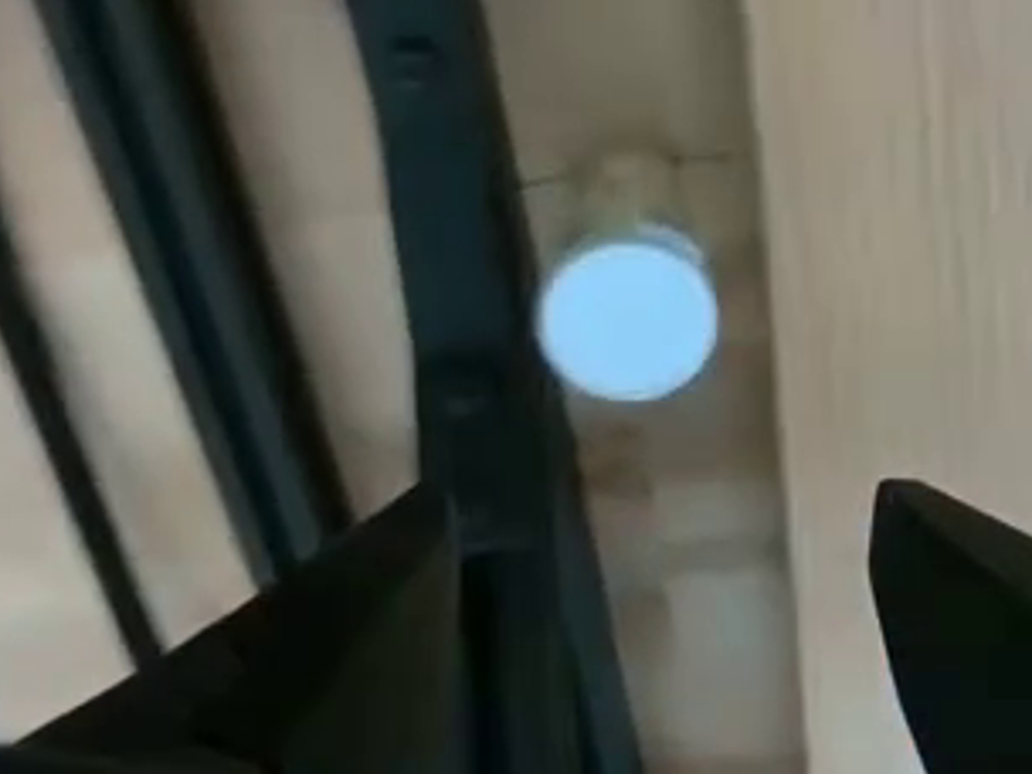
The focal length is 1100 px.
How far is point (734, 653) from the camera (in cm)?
27.4
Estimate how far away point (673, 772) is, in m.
0.294
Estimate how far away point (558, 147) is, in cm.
21.9
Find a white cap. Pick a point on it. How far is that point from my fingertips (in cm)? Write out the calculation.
Where the fingertips would meet: at (666, 535), depth ≈ 11.0 cm
White cap: at (626, 297), depth ≈ 16.1 cm
Ahead = object depth - fingertip depth = 16.1 - 11.0 = 5.1 cm
Right of the fingertips ≈ -0.1 cm
Down from the fingertips ≈ -2.6 cm
Distance = √(ahead² + right² + down²) = √(5.1² + (-0.1)² + (-2.6)²) = 5.7 cm
